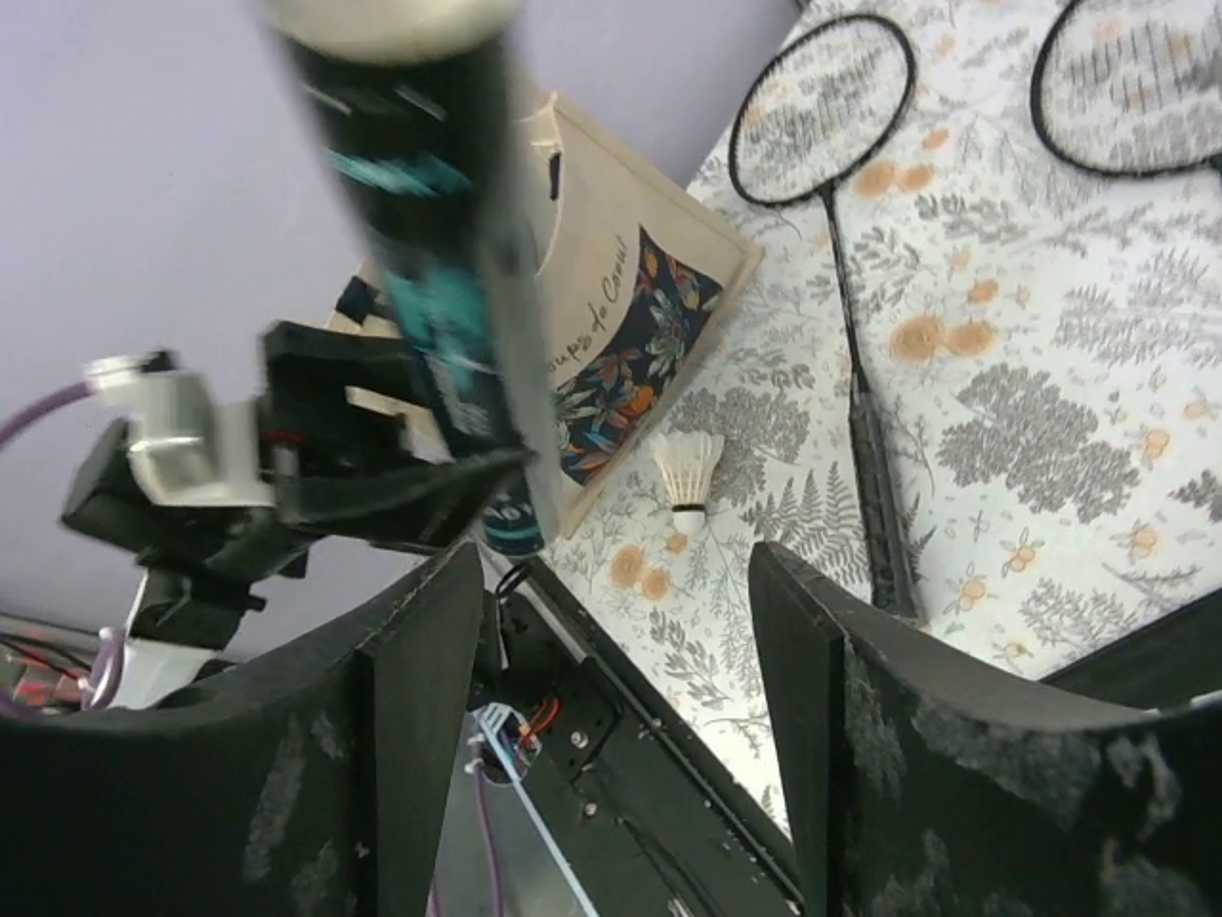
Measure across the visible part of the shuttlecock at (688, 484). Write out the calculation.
True size ≈ 8.7 cm
Opposite edges: (688, 432), (688, 533)
Apparent size = 533 - 432 = 101 px
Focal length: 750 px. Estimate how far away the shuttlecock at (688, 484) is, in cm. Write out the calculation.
Distance = focal length × true size / apparent size = 750 × 8.7 / 101 = 64.6 cm
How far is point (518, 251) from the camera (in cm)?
28.2
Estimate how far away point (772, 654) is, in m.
0.13
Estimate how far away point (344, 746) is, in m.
0.08
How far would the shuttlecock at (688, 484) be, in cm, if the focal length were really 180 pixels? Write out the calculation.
Distance = focal length × true size / apparent size = 180 × 8.7 / 101 = 15.5 cm
